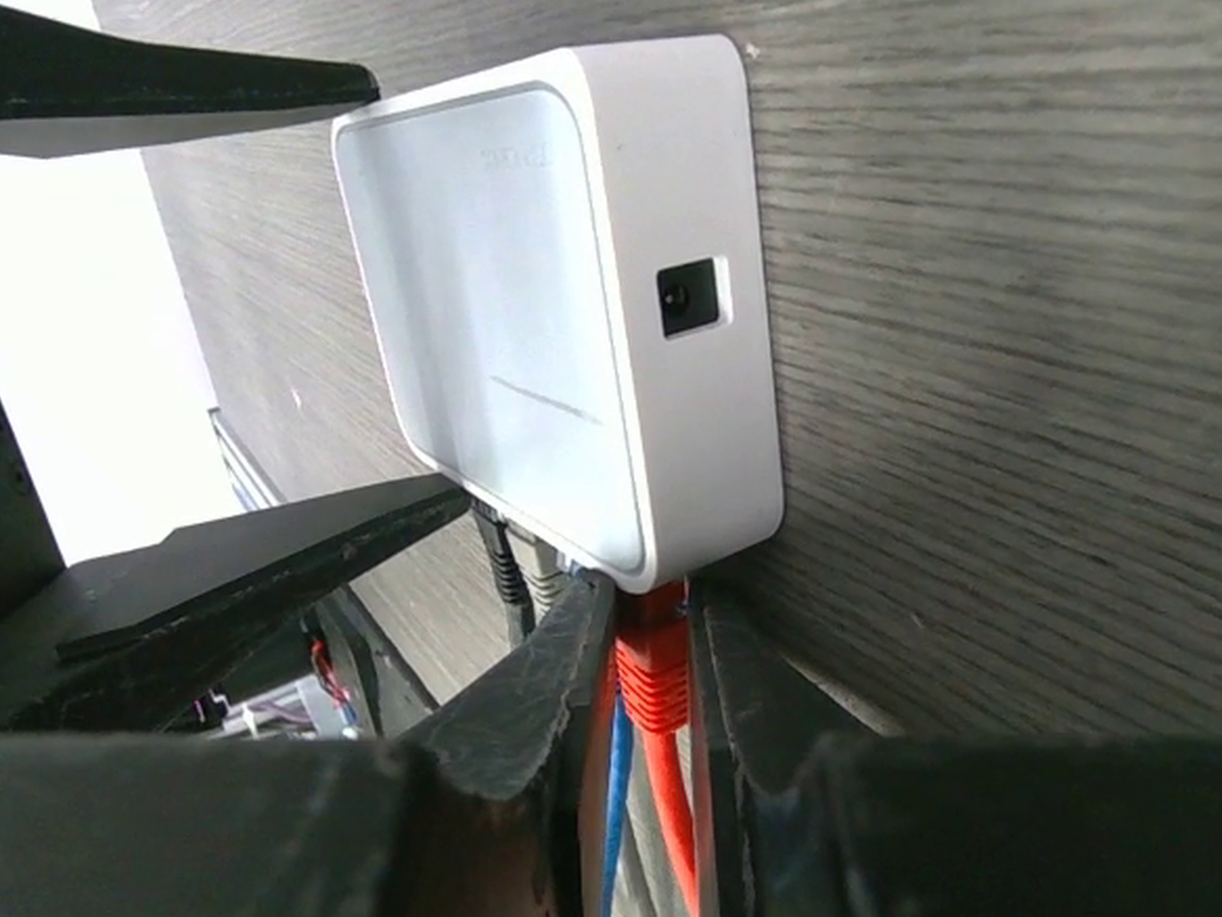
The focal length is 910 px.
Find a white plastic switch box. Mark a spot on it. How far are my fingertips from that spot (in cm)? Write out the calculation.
Where the fingertips would meet: at (654, 587), depth: about 14.9 cm
White plastic switch box: at (547, 179), depth: about 10.6 cm
Ahead = object depth - fingertip depth = 10.6 - 14.9 = -4.3 cm
Right of the fingertips: about -1.2 cm
Down from the fingertips: about -5.3 cm
Straight-line distance = sqrt(ahead^2 + right^2 + down^2) = sqrt((-4.3)^2 + (-1.2)^2 + (-5.3)^2) = 6.9 cm
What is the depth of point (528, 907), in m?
0.06
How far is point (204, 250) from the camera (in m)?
0.52
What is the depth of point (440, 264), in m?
0.14
